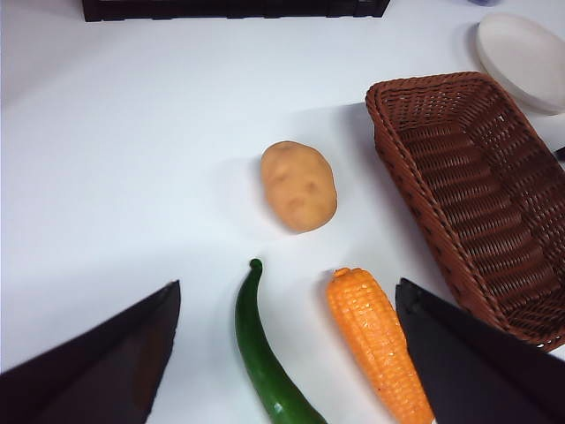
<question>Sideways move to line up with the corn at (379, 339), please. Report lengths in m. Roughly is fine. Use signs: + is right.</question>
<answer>0.07</answer>
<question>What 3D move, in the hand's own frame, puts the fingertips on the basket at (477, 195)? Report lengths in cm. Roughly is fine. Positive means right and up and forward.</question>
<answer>(21, -7, 31)</answer>
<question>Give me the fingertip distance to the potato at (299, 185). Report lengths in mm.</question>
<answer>219</answer>
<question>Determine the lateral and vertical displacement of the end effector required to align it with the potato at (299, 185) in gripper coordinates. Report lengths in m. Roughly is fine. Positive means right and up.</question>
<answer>(0.01, -0.03)</answer>
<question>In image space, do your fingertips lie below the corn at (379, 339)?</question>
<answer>no</answer>
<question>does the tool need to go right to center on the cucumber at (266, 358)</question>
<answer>no</answer>
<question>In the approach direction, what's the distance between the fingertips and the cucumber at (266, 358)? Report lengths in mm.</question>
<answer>119</answer>
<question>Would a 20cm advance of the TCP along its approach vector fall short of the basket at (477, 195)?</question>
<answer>yes</answer>
